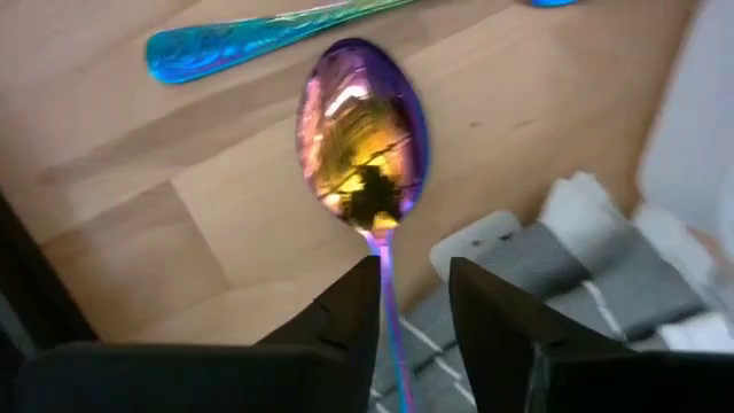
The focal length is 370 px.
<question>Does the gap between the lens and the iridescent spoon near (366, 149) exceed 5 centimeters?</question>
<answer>Yep</answer>
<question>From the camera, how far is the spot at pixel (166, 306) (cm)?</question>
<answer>15.7 centimeters</answer>
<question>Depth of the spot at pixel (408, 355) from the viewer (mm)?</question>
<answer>137 millimeters</answer>
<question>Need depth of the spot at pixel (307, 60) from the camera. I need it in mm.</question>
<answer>133 millimeters</answer>
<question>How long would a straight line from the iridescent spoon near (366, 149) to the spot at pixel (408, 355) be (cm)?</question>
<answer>7.6 centimeters</answer>
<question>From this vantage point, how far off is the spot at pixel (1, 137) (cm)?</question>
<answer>14.6 centimeters</answer>
